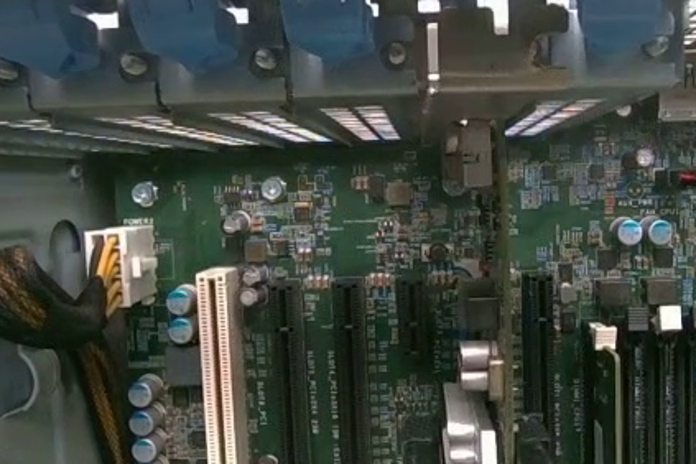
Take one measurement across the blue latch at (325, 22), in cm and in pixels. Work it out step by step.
True span ≈ 1.2 cm
Opposite edges: (283, 26), (372, 18)
Apparent span = √((372 − 283)² + (26 − 18)²) = 89 px
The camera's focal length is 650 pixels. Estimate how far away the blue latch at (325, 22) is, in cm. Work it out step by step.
Distance = focal length × true span / apparent span = 650 × 1.2 / 89 = 8.8 cm
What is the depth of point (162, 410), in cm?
21.2
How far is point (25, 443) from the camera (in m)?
0.172
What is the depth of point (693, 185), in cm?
20.9
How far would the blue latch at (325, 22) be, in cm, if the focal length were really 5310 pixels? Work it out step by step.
Distance = focal length × true span / apparent span = 5310 × 1.2 / 89 = 71.6 cm
